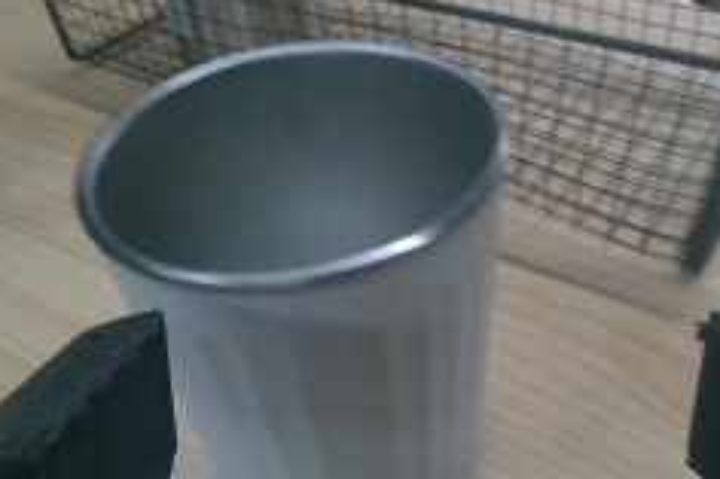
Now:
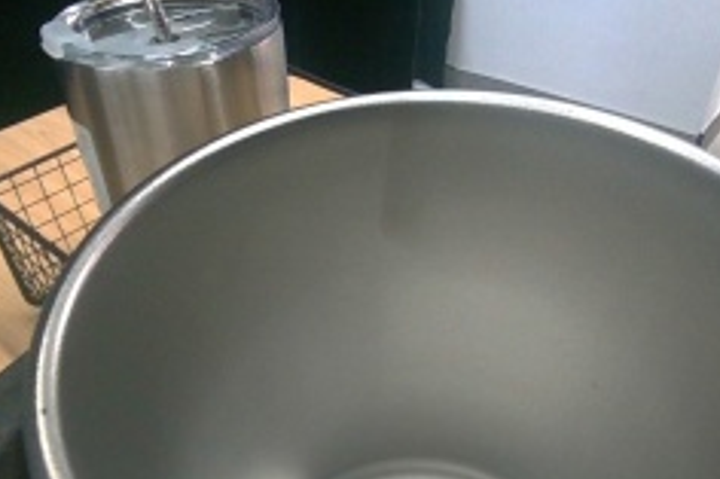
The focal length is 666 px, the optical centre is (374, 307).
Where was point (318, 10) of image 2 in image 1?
out of view
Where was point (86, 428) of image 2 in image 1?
on the gripper
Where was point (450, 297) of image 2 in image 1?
out of view
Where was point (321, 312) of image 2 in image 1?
out of view
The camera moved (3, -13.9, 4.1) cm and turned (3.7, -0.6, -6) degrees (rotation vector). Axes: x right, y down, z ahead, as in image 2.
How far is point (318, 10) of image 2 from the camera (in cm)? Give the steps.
Match in image 1: out of view, so can't triangulate
Estimated depth ~ 154.3 cm
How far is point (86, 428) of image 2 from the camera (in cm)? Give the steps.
Match in image 1: it moves with the camera, so can't triangulate
Estimated depth ~ 7.1 cm
